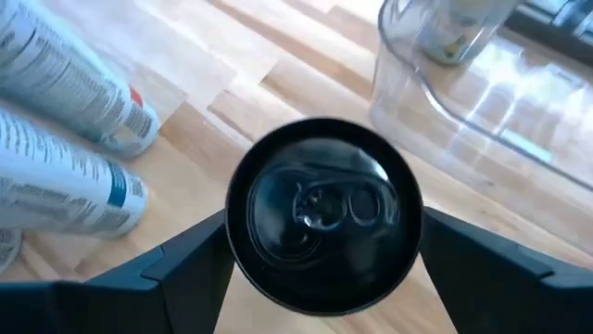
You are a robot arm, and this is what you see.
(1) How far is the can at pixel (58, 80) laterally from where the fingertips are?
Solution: 5.7 in to the left, more or less.
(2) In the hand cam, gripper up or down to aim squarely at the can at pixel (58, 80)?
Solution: Nudge it up.
